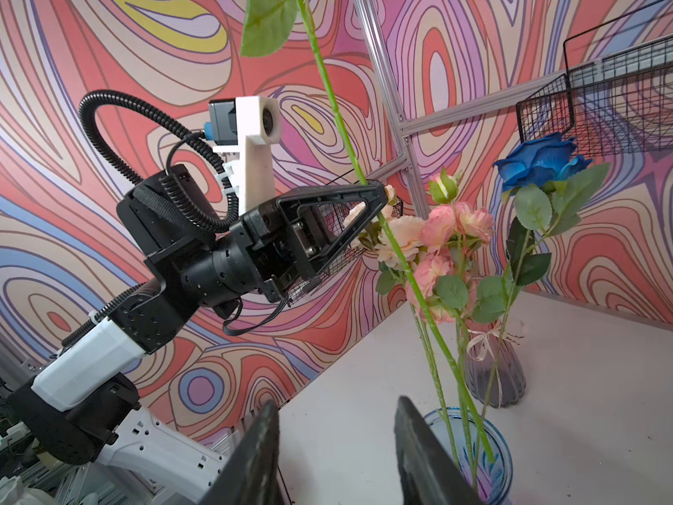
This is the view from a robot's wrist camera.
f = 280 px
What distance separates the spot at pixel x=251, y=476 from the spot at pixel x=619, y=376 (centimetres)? 68.4
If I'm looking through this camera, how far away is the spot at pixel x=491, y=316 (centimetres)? 30.2
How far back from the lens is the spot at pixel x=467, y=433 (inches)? 12.4
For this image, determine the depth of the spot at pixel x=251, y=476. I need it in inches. 2.5
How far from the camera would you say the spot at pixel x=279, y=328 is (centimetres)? 78.8
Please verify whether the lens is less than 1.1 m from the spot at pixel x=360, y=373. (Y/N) Y
